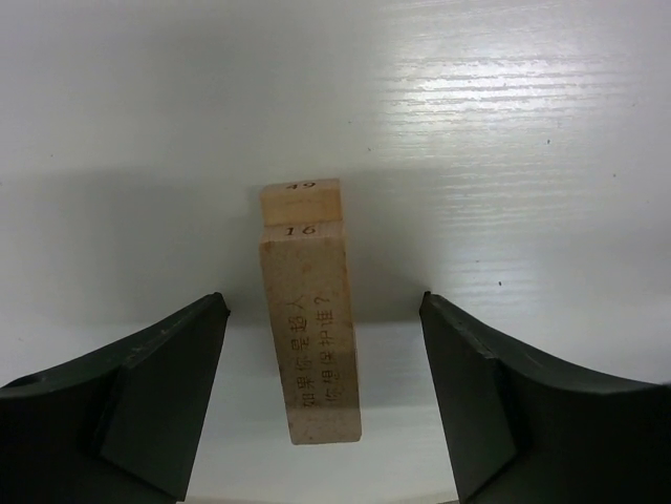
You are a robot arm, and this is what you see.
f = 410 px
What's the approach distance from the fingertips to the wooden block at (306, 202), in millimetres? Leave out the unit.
8
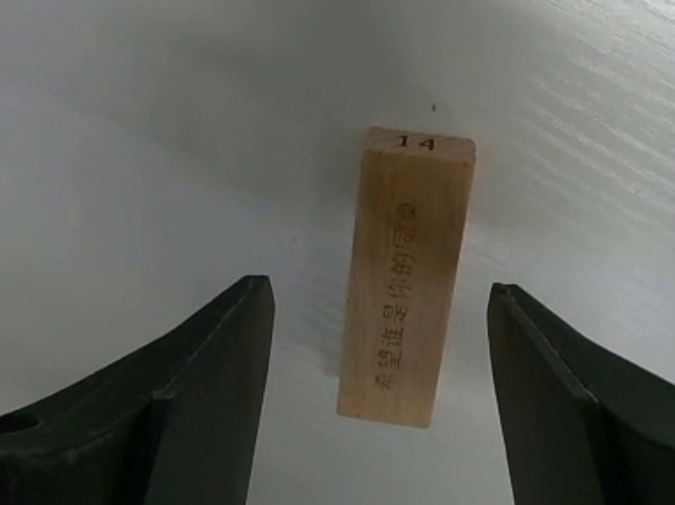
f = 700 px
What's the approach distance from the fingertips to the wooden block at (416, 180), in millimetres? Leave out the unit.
22
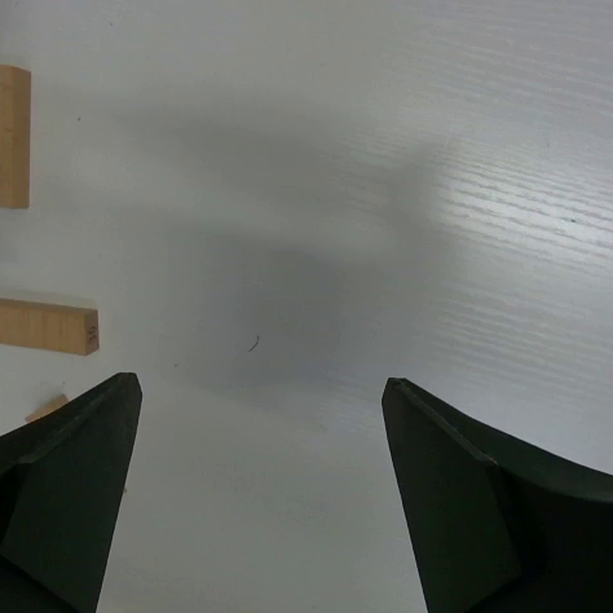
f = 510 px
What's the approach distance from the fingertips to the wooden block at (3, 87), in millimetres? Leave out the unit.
188
